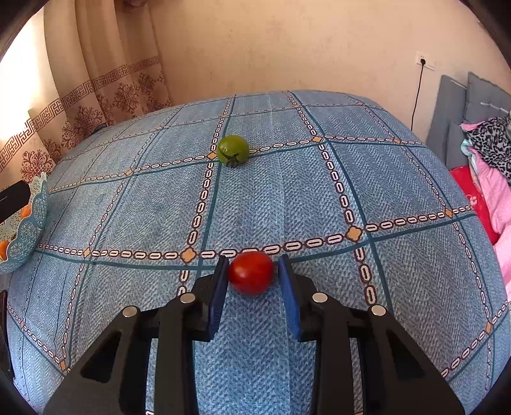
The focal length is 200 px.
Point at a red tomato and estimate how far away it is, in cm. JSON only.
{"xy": [251, 273], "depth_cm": 10.6}
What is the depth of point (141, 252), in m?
0.147
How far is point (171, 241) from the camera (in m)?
0.153
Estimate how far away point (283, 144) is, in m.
0.218
